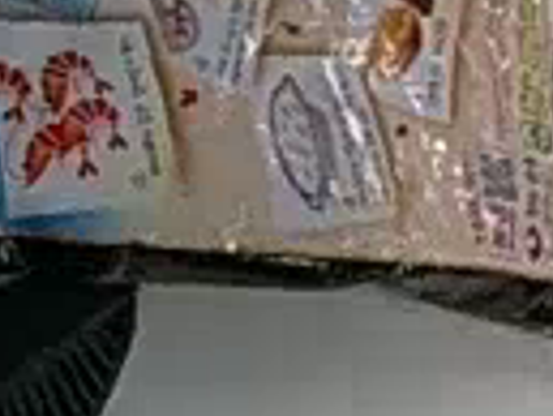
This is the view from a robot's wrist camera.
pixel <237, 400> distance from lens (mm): 213
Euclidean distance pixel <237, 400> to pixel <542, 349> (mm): 95
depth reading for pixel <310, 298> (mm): 230
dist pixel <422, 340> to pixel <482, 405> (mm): 24
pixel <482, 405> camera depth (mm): 244
